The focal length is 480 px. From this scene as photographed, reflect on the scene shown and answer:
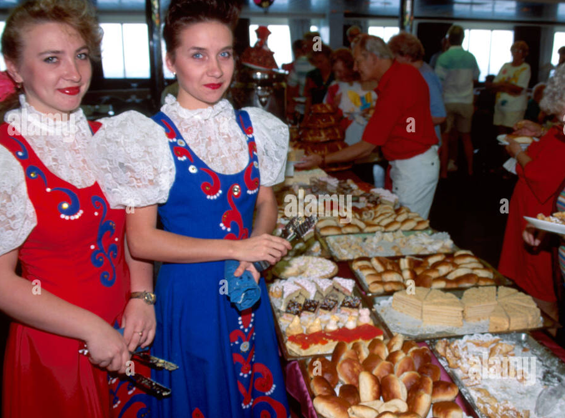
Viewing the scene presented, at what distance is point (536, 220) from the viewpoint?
1709 millimetres

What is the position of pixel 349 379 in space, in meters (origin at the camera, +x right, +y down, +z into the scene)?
(0.23, 0.59, 1.62)

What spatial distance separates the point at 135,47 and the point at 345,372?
16.4 m

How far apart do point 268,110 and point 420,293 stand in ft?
11.7

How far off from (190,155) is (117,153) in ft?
0.68

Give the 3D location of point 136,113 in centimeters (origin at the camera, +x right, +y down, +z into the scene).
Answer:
(-44, -29, 151)

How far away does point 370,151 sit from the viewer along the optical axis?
376 cm

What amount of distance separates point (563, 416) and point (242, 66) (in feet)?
14.0

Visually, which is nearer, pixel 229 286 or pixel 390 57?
pixel 229 286

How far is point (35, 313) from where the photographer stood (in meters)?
1.36

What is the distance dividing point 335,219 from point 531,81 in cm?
1438

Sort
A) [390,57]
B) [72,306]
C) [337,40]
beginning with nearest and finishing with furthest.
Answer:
[72,306], [390,57], [337,40]

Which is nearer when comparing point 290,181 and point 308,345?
point 308,345

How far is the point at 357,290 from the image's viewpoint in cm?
236

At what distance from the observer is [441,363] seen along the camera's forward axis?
172 cm

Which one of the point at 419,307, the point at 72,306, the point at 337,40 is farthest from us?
the point at 337,40

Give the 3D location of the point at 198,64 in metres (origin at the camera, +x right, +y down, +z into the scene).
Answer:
(-0.25, -0.44, 1.51)

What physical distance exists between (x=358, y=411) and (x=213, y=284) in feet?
2.06

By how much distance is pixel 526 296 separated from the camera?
2075mm

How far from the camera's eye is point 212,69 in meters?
1.51

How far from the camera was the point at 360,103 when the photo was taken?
5840 mm

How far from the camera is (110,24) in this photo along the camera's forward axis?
49.3 ft

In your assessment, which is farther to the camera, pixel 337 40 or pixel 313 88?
pixel 337 40
